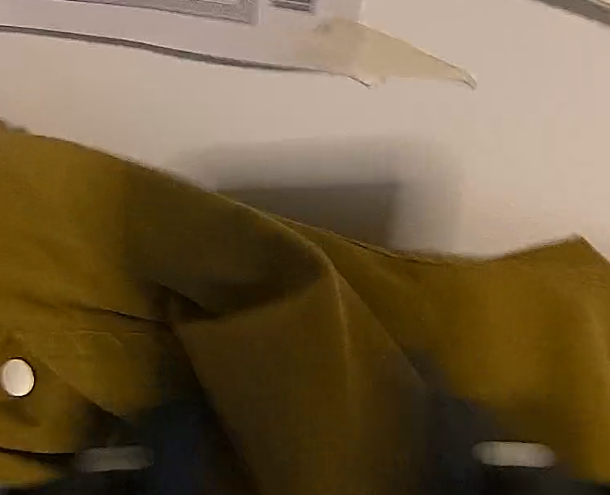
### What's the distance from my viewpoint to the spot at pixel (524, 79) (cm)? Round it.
Depth: 13 cm.

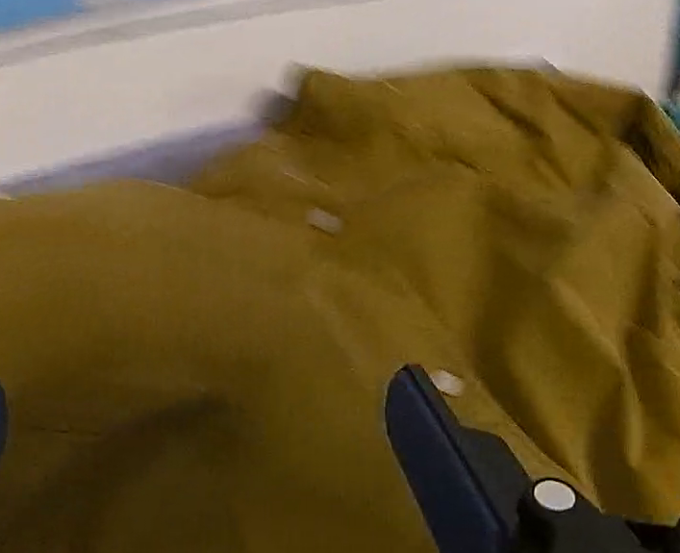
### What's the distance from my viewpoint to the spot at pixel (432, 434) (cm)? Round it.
Depth: 10 cm.

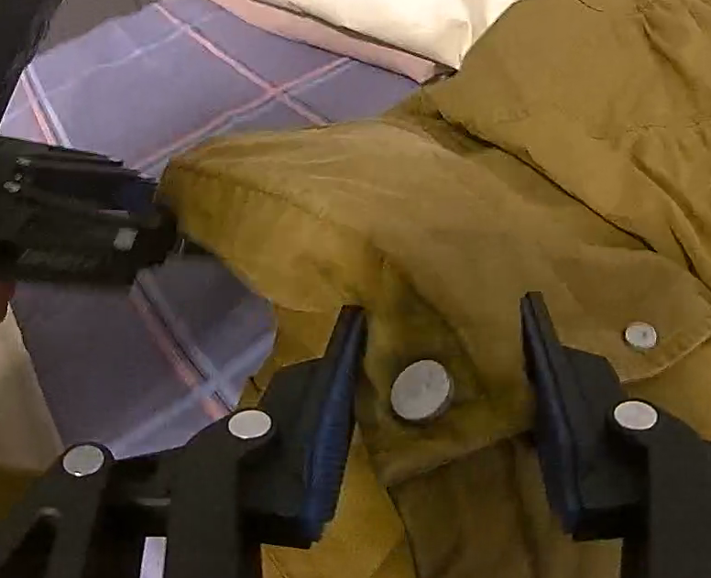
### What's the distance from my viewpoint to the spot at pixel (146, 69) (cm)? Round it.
Depth: 42 cm.

